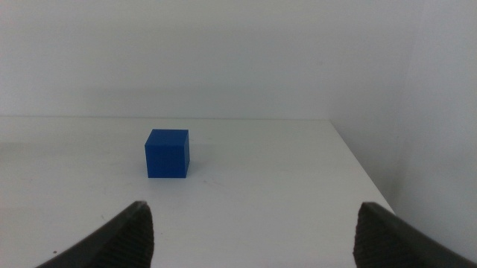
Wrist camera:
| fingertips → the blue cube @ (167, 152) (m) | 0.343 |
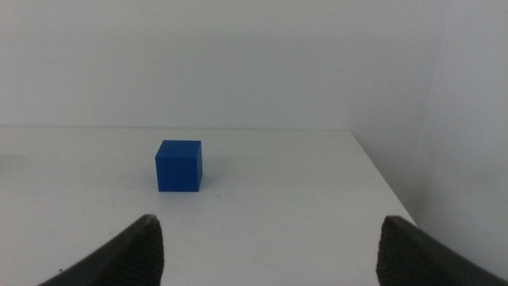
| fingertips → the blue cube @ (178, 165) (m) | 0.343 |
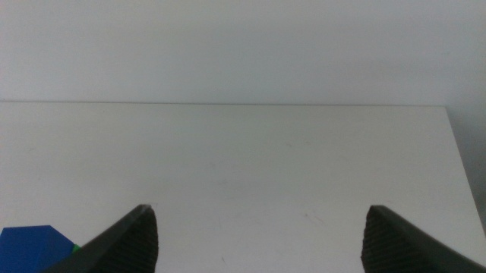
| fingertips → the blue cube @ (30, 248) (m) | 0.319 |
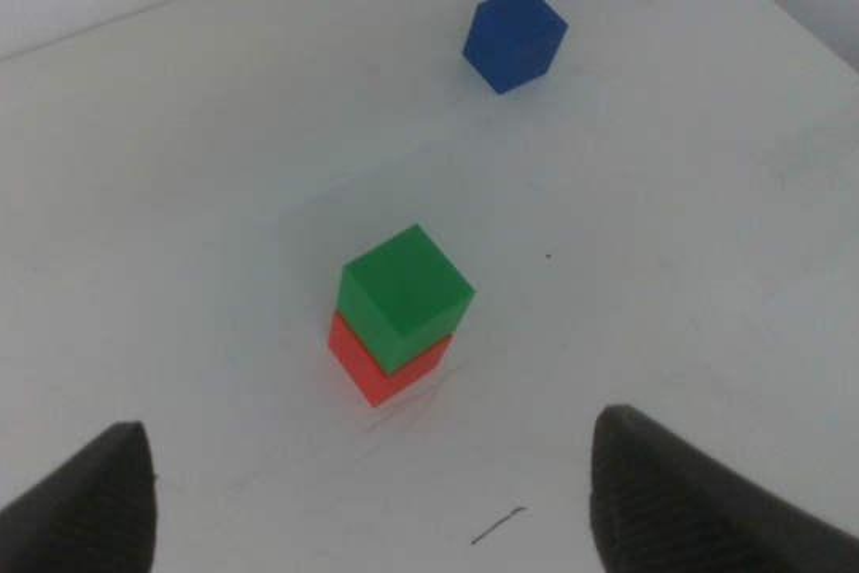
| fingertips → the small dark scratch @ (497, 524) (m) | 0.311 |
